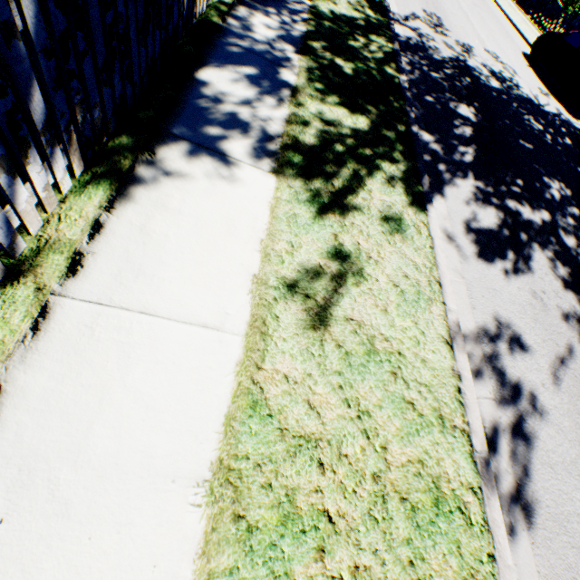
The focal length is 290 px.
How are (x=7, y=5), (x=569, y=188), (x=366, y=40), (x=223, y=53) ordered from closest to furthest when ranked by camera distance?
1. (x=7, y=5)
2. (x=223, y=53)
3. (x=366, y=40)
4. (x=569, y=188)

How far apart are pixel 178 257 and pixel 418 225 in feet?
8.96

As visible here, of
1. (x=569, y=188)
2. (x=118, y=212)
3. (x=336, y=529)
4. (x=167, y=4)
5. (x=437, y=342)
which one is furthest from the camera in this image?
(x=569, y=188)

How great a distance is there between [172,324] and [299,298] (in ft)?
3.19

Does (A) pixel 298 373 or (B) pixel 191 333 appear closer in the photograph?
(B) pixel 191 333

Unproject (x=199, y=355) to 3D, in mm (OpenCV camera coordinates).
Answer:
(-584, 425, 1877)

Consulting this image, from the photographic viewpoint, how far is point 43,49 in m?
1.53

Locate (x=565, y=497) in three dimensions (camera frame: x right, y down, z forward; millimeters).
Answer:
(2384, 1795, 2514)

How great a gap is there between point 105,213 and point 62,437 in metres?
1.46

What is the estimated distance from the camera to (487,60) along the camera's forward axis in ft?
30.8

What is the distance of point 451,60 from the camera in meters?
7.86

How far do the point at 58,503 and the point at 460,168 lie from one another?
6110 millimetres

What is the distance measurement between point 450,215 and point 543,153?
16.9ft

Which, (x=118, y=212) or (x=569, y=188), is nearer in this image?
(x=118, y=212)

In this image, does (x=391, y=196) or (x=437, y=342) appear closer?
(x=437, y=342)

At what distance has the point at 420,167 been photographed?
4.14m

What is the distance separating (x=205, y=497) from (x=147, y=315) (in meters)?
1.10

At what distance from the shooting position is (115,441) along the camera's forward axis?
60.0 inches

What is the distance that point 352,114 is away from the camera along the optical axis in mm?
4152

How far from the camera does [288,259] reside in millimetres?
2498

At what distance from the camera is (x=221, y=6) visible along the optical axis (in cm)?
425

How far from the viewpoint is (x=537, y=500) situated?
2.40 metres

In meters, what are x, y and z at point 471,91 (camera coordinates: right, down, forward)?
(4.47, -4.87, 7.13)
